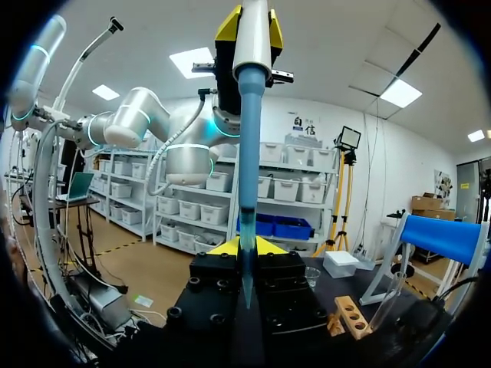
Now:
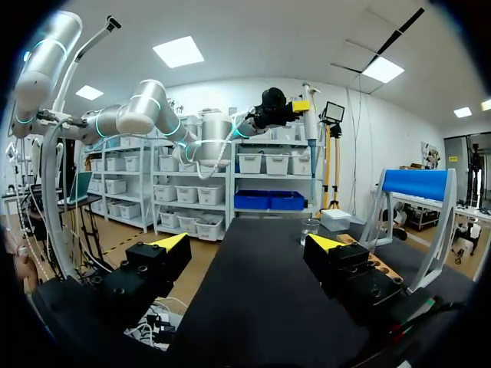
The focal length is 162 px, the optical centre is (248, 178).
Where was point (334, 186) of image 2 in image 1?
[344, 216]
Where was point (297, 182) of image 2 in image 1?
[305, 210]
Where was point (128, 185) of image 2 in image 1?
[133, 191]
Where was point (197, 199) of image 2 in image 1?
[199, 217]
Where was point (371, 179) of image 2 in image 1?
[382, 209]
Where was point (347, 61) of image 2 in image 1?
[365, 84]
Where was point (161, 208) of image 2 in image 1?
[162, 219]
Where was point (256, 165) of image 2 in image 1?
[264, 188]
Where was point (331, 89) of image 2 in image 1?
[348, 113]
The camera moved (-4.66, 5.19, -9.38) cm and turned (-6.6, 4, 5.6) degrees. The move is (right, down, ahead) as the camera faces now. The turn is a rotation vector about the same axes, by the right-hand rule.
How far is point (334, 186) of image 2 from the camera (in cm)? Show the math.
Match in image 1: (344, 216)
Lens distortion: too large to triangulate
Depth: about 193.4 cm
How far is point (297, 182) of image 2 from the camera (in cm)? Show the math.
Match in image 1: (305, 210)
Lens distortion: small
With the camera's turn undone = (305, 210) rotated by (6.6, -4, -5.6) degrees = (294, 186)
Shift in y = 186 - 182 = 4 px, too small to triangulate
Depth: about 245.0 cm
